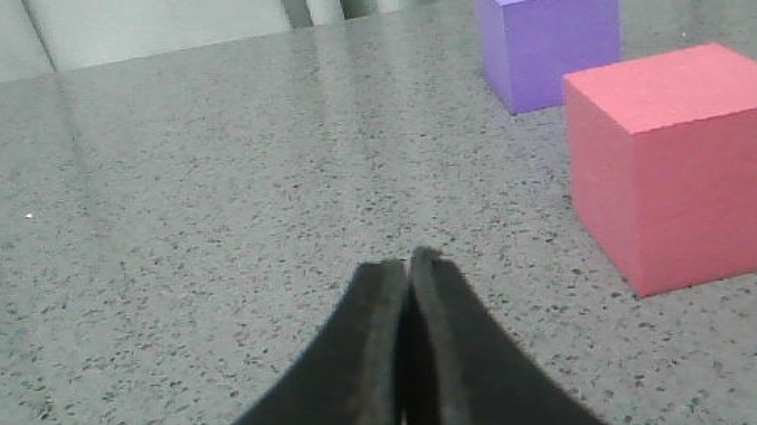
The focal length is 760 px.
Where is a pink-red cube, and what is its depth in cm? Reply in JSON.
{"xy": [694, 138], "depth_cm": 22.6}
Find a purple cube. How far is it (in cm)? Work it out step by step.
Pixel: (549, 22)
Edge pixels: (483, 49), (617, 23)
Apparent span = √((617 − 483)² + (49 − 23)²) = 136 px
Physical span ≈ 7.4 cm
Distance from the camera = focal length × physical span / apparent span = 760 × 7.4 / 136 = 41.4 cm
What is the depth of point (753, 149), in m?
0.230
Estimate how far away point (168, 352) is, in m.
0.258
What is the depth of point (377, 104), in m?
0.443
